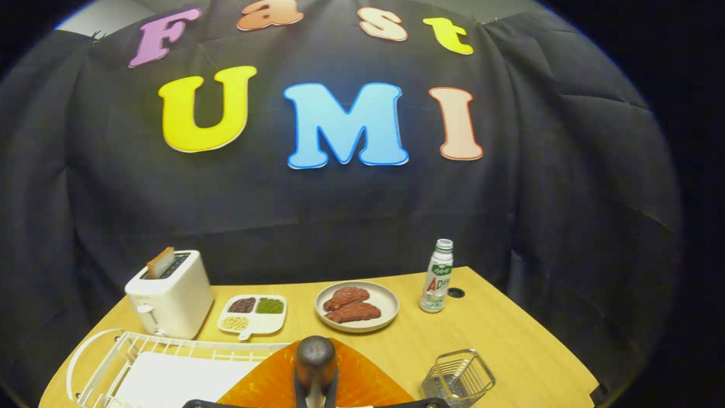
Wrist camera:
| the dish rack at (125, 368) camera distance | 19.9 cm. |
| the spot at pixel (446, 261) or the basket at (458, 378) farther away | The spot at pixel (446, 261). |
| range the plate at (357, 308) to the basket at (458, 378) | 29.8 cm. |
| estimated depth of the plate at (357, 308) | 52.4 cm. |
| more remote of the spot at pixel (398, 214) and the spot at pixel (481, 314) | The spot at pixel (398, 214). |
